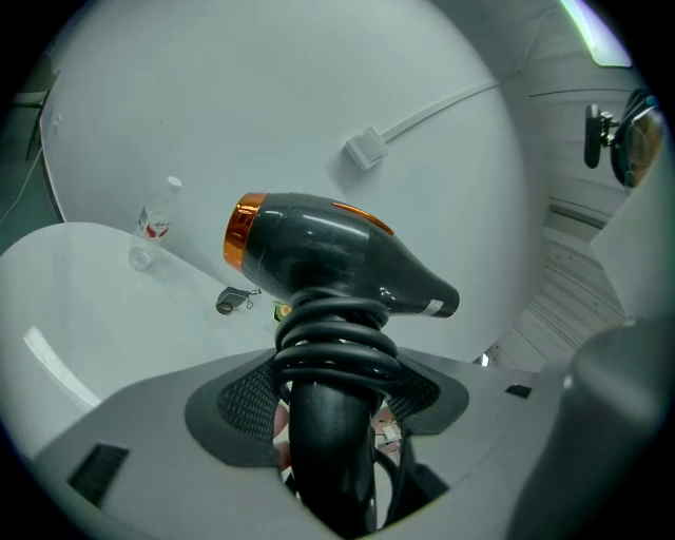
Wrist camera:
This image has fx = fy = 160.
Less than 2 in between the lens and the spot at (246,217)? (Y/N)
N.
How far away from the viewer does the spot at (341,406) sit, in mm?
70 mm.
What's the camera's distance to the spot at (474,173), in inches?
16.8 in.
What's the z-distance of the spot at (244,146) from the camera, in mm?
313 mm.
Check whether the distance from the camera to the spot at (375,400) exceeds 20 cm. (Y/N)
N.
